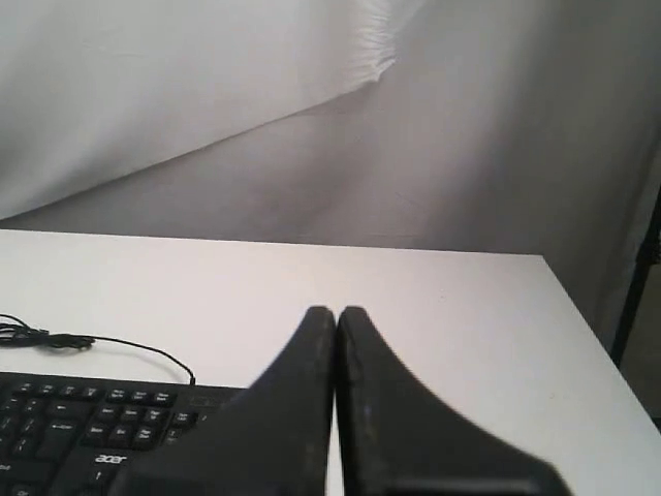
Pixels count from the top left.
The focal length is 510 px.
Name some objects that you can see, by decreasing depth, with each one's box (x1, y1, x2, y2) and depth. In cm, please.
- gray fabric sheet: [0, 0, 661, 345], 85.4 cm
- black keyboard: [0, 372, 241, 496], 40.3 cm

